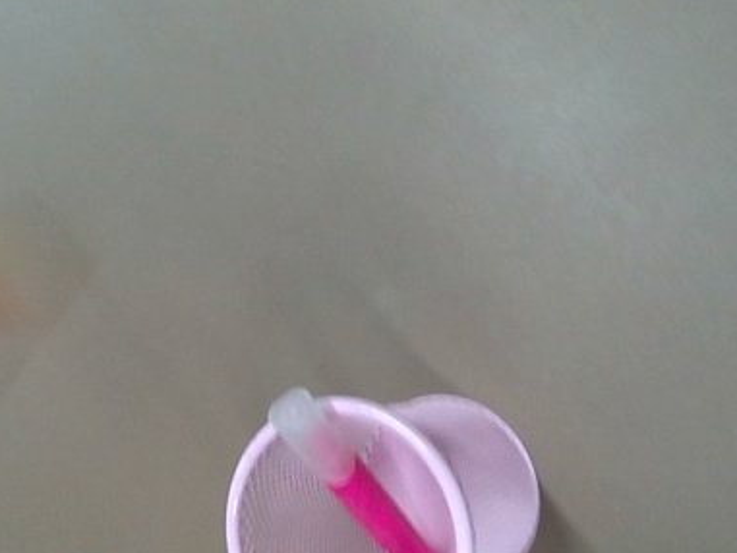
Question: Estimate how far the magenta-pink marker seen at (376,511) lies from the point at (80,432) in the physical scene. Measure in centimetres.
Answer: 22.7 cm.

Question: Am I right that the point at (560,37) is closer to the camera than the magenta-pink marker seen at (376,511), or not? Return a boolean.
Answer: False

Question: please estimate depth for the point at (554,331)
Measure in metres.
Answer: 0.308 m.

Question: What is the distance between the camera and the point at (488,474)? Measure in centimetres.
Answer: 30.9 cm.

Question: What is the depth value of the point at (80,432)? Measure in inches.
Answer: 16.6 in.

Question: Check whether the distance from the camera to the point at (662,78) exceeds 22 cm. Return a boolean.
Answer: True

